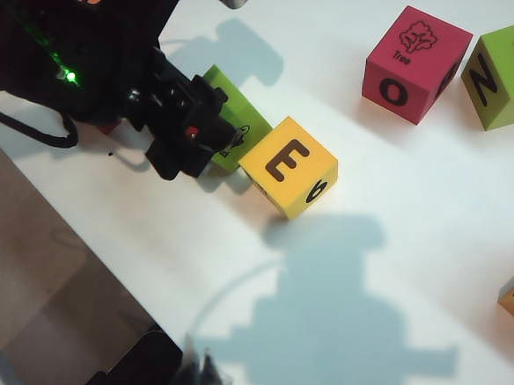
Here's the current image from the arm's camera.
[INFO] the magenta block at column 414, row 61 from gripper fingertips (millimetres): 261
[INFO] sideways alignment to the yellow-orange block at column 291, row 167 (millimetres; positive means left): -43
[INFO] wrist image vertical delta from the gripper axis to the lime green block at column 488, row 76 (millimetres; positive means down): -15
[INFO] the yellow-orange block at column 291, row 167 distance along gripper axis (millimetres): 191
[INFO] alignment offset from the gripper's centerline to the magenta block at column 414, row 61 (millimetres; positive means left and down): (-125, -25)
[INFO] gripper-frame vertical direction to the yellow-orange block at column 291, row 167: down
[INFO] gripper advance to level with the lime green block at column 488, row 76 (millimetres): 225
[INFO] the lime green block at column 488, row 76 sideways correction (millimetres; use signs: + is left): -176
